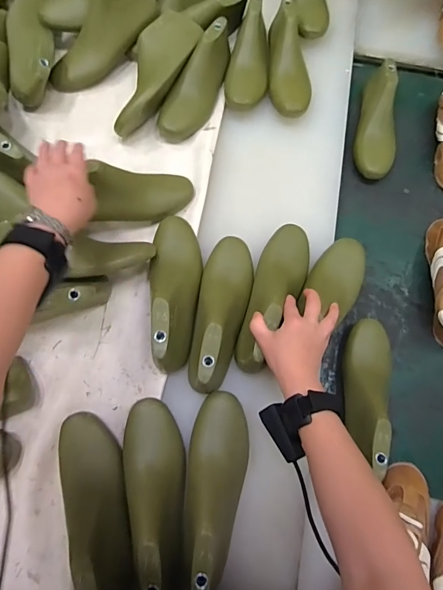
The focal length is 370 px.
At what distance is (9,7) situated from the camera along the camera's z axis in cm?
72.5

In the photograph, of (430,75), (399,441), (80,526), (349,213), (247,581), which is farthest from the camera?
(430,75)

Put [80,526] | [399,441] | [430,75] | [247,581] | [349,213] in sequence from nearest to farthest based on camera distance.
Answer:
[80,526] < [247,581] < [399,441] < [349,213] < [430,75]

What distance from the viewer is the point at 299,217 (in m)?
0.664

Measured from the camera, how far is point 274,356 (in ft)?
1.526

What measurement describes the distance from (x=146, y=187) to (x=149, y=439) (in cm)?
38.4

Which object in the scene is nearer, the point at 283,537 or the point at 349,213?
the point at 283,537

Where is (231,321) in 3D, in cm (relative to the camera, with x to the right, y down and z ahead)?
(1.4, 3.8, 53.9)

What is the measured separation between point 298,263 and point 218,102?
1.213 ft

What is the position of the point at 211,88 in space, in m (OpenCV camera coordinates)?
(-0.019, -0.389, 0.703)

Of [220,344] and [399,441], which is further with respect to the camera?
[399,441]

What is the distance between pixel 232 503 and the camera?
0.486 m

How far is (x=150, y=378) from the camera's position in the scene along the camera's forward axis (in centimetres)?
56.2

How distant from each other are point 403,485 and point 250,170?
55.1 centimetres

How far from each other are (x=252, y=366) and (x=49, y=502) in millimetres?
334

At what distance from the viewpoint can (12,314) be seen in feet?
1.096

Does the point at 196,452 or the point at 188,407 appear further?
the point at 188,407

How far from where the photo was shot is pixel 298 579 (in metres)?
0.494

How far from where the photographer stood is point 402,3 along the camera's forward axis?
81.3 centimetres

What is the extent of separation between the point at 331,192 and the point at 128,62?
0.484 meters

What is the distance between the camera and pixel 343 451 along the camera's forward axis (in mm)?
379

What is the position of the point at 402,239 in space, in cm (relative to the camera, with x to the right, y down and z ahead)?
(33.6, -10.2, 69.3)

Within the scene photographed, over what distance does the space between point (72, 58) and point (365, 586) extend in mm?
893
